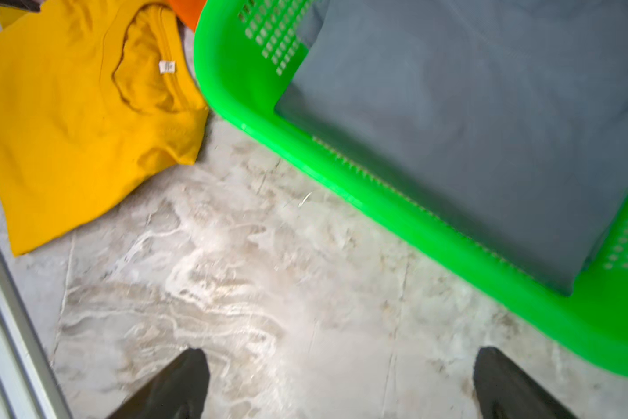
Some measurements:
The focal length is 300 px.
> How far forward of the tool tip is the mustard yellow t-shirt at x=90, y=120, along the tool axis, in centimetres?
About 25.3 centimetres.
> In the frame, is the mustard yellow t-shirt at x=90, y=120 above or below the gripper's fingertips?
Above.
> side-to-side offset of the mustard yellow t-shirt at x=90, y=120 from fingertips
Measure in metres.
Left: 0.276 metres.
